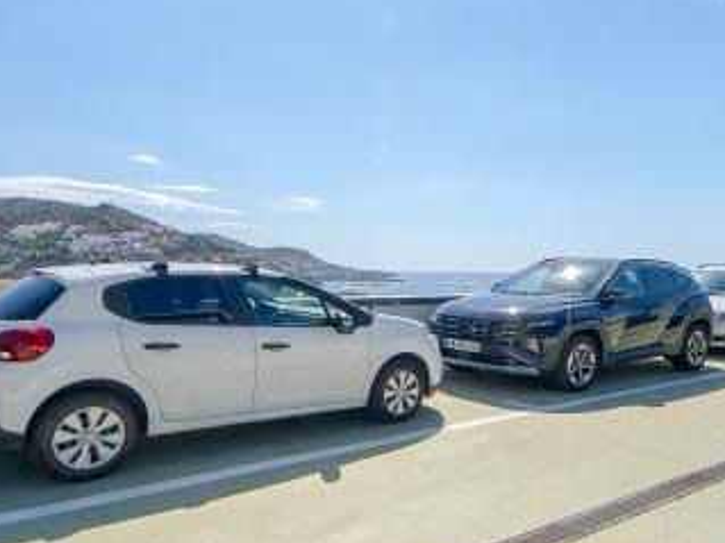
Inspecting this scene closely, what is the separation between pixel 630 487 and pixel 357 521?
1.91 metres

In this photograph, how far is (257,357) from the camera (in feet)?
17.3

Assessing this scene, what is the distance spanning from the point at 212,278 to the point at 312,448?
1.53m

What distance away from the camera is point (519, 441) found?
5.63 m

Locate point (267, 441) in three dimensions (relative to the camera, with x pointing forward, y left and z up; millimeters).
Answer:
(5569, 762, -1395)

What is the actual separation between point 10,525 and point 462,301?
587 centimetres

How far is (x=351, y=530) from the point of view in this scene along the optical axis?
12.6ft

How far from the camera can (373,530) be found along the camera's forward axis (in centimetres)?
383

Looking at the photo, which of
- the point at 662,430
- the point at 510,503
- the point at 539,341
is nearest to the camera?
the point at 510,503

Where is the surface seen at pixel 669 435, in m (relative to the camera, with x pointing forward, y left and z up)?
(5.93, -2.70, -1.45)

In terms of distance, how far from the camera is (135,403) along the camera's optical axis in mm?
4790

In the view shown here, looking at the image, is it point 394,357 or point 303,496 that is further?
point 394,357

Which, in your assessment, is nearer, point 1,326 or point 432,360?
point 1,326

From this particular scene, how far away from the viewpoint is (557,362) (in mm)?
7465

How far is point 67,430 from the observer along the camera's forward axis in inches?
179

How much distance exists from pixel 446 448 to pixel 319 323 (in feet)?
4.74

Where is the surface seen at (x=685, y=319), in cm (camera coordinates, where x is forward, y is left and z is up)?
(930, -442, -68)

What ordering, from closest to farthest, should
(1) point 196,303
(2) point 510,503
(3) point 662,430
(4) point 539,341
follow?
(2) point 510,503 < (1) point 196,303 < (3) point 662,430 < (4) point 539,341

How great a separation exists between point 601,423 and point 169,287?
13.2 ft

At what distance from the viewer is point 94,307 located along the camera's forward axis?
471 cm

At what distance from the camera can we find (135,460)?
5.07 m

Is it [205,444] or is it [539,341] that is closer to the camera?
[205,444]

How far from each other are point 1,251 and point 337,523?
73.7 feet
